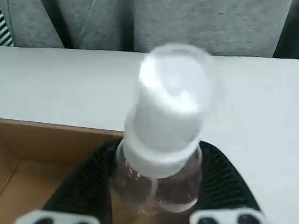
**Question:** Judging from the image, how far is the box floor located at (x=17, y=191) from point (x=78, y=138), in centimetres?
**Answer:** 7.4

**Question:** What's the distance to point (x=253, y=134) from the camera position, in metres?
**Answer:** 0.239

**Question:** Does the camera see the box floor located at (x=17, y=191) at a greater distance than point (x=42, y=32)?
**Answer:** nope

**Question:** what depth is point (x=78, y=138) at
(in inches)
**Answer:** 7.2

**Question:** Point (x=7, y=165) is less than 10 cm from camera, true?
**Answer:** nope

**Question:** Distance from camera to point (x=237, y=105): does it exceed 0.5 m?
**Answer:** nope

